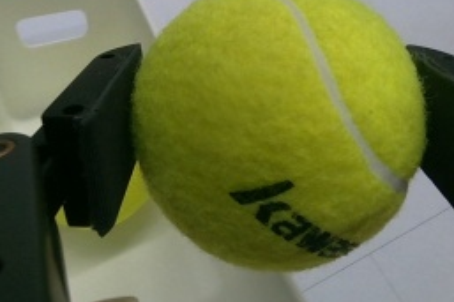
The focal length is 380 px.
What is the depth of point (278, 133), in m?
0.072
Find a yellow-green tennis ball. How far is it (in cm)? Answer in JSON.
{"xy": [279, 99], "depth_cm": 7.2}
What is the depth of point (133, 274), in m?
0.218
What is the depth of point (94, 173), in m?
0.078
